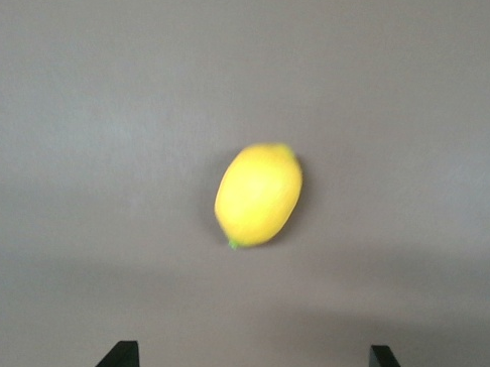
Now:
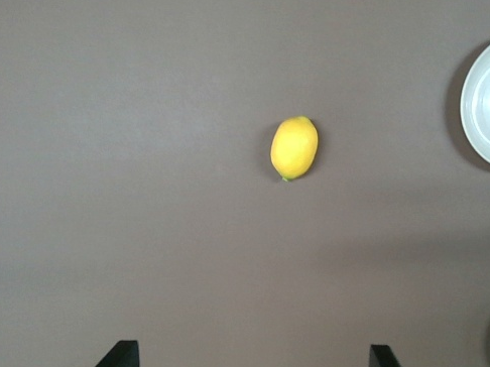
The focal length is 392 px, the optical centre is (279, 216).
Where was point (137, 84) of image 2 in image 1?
[36, 40]
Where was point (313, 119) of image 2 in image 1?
[300, 155]
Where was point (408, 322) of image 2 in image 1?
out of view
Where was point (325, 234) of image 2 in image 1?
[282, 347]
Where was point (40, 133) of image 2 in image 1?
out of view
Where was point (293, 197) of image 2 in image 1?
[243, 275]
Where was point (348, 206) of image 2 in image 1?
[329, 309]
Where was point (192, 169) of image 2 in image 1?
[90, 193]
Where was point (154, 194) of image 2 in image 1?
[21, 218]
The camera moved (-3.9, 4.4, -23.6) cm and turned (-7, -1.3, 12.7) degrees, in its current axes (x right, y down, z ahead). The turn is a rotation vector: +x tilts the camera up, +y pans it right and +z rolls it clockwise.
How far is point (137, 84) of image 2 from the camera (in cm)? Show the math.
In image 1: (36, 40)
Lens distortion: small
Corrected for the turn = (36, 40) rotated by (7, 1.3, -12.7) degrees = (-4, 44)
Parallax in x = -4 − 137 = -141 px
Pixels from centre = -4 − 279 = -283 px
Depth = (focal length × move right − pixels from centre × move ahead) / parallax = (392 × (-3.9) − (-283) × (-23.6)) / (-141) = (-1528.8 − 6678.8) / (-141) = -8207.6 / (-141) = 58.2 cm
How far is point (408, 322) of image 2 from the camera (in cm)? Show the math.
In image 1: out of view, so can't triangulate
Depth ≈ 63.0 cm
